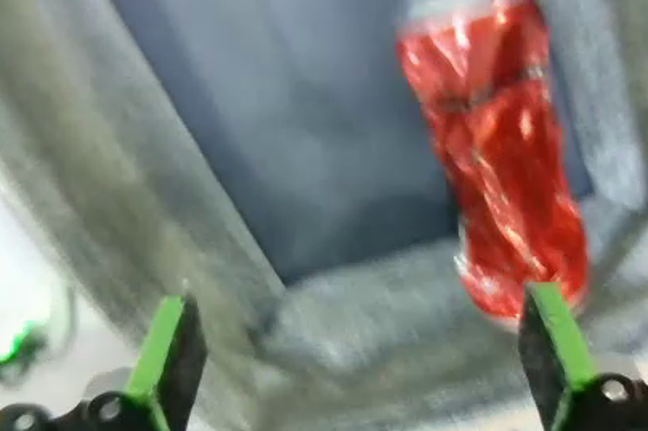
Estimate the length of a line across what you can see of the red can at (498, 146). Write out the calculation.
Actual size ~ 4.9 cm
Endpoints: (442, 163), (561, 129)
Size in pixels = sqrt((561 - 442)**2 + (163 - 129)**2) = 124 px
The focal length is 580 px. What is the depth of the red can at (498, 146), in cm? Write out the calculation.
Distance = focal length * actual size / size in pixels = 580 * 4.9 / 124 = 22.9 cm
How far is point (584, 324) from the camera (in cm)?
22.8
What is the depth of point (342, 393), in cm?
26.3
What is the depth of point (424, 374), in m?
0.254
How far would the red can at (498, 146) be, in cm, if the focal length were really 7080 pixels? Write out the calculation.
Distance = focal length * actual size / size in pixels = 7080 * 4.9 / 124 = 279.8 cm
